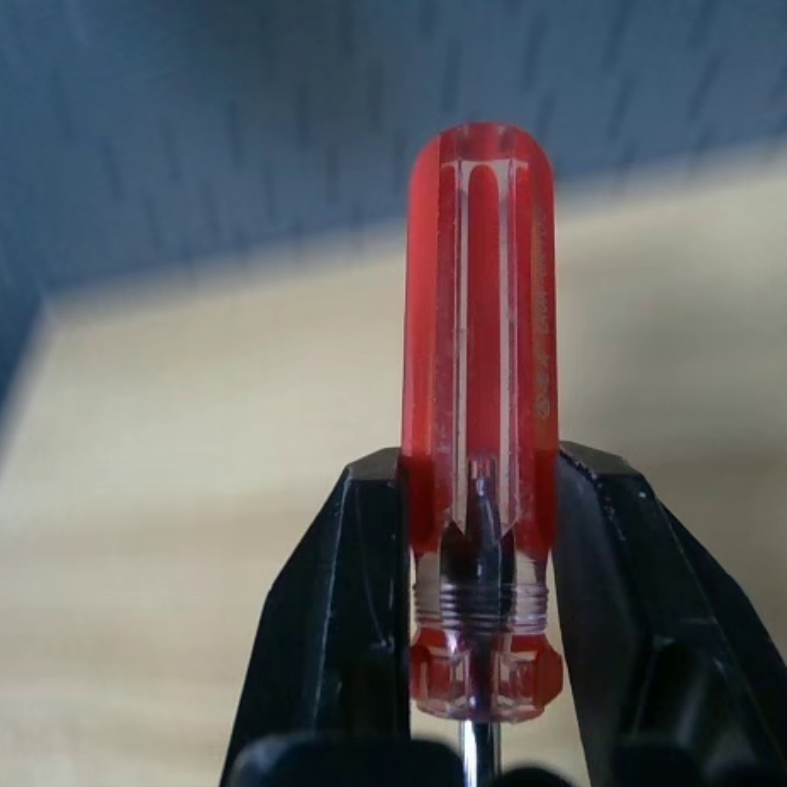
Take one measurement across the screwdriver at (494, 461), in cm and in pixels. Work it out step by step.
True size ≈ 2.3 cm
Endpoints: (400, 463), (555, 460)
Apparent size = √((555 - 400)² + (463 - 460)²) = 155 px
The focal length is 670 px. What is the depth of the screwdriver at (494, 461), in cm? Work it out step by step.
Distance from the camera = focal length × true size / apparent size = 670 × 2.3 / 155 = 9.9 cm
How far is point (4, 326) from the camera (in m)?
0.337
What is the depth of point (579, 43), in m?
0.193
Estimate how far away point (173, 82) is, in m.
0.211
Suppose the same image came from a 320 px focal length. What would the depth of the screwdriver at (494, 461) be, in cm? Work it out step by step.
Distance from the camera = focal length × true size / apparent size = 320 × 2.3 / 155 = 4.7 cm
